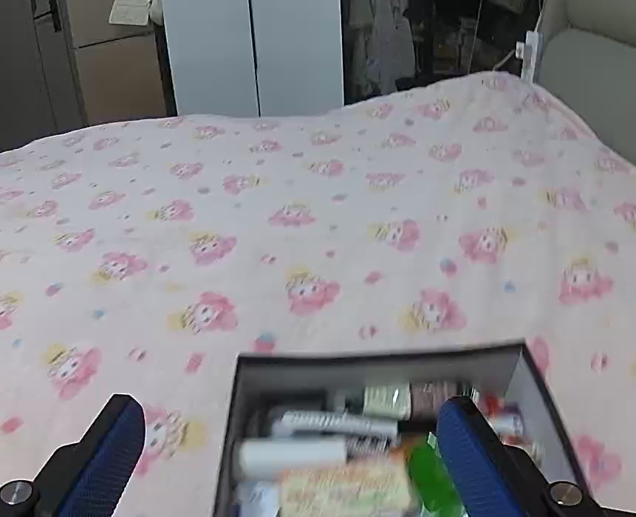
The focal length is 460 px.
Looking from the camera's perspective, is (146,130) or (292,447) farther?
(146,130)

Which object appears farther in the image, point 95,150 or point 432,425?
point 95,150

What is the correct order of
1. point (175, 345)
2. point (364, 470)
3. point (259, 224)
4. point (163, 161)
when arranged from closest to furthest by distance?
point (364, 470), point (175, 345), point (259, 224), point (163, 161)

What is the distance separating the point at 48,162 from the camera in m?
1.119

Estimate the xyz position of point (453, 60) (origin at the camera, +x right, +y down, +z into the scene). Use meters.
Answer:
(0.631, -0.910, 1.891)

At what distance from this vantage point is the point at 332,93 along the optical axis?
1944 millimetres

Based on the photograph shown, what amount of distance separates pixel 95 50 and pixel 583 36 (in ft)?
6.557

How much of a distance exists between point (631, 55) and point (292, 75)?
141.4 centimetres

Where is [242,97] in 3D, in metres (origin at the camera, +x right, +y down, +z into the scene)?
(-0.332, -0.728, 1.953)

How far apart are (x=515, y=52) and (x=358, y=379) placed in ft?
4.027

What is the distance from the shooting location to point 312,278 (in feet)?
2.221

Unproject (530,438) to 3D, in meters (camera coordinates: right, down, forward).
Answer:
(0.219, 0.179, 0.402)

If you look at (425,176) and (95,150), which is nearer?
(425,176)

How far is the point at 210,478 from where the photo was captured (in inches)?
15.98

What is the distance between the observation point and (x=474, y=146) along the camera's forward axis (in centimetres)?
96.6

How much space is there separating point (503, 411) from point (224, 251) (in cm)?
48.9

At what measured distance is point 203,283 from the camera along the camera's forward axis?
660 mm

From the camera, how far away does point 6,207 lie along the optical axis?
90.2 cm

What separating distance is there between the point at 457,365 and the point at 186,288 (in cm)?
40.3

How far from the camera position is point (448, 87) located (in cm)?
118.6

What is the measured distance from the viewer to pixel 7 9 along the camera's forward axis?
195.6cm

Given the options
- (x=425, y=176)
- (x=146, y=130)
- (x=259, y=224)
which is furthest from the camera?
(x=146, y=130)

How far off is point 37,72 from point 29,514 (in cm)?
294.5
